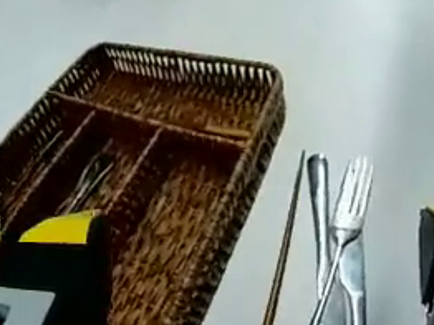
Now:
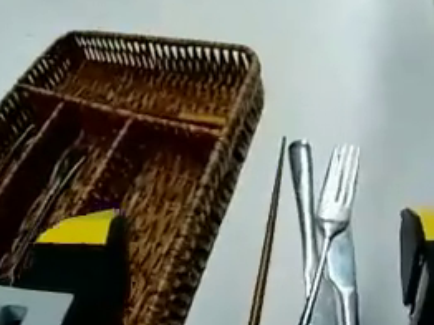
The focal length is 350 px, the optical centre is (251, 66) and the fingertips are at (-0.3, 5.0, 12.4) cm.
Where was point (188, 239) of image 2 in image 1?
[211, 241]
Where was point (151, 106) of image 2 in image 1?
[178, 118]
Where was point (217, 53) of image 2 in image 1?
[243, 70]
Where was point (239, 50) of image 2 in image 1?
[263, 68]
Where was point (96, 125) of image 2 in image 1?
[126, 133]
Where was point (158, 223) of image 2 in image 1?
[182, 227]
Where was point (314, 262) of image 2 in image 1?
[327, 267]
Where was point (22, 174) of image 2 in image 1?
[51, 177]
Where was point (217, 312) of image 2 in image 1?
[234, 311]
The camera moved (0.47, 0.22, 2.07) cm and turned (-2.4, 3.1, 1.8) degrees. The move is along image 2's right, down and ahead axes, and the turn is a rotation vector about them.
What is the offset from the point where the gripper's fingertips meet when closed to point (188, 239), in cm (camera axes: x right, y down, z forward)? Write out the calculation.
Match in image 1: (211, 241)
Lens distortion: noticeable, but triangulation still works here
Without the rotation = (211, 241) rotated by (2.4, -3.1, -1.8) degrees = (198, 226)
Disparity in y = 226 - 239 = -13 px
Pixels from centre = 226 - 66 = 160 px
Depth = (focal length · move down - pixels from centre · move ahead) / disparity = (350 · 0.22 - 160 · 2.07) / (-13) = (77 - 331.2) / (-13) = -254.2 / (-13) = 19.6 cm
Right of the camera ≈ -3.9 cm
Down from the camera ≈ 10.8 cm
From the fingertips = (right, down, depth) - fingertips = (-3.9, 10.8, 19.6) - (-0.3, 5.0, 12.4) = (-3.6, 5.8, 7.2) cm
Would closing now pinch that exact spot? no
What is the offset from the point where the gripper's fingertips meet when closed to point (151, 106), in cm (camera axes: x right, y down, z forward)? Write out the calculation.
Match in image 1: (178, 118)
Lens distortion: small
Without the rotation = (178, 118) rotated by (2.4, -3.1, -1.8) degrees = (160, 106)
Disparity in x = 160 - 151 = 9 px, too small to triangulate
Depth by eye ≈ 33.9 cm
Right of the camera ≈ -10.0 cm
Down from the camera ≈ 4.1 cm
From the fingertips = (right, down, depth) - fingertips = (-10.0, 4.1, 33.9) - (-0.3, 5.0, 12.4) = (-9.7, -0.9, 21.5) cm
Would closing now pinch that exact spot? no
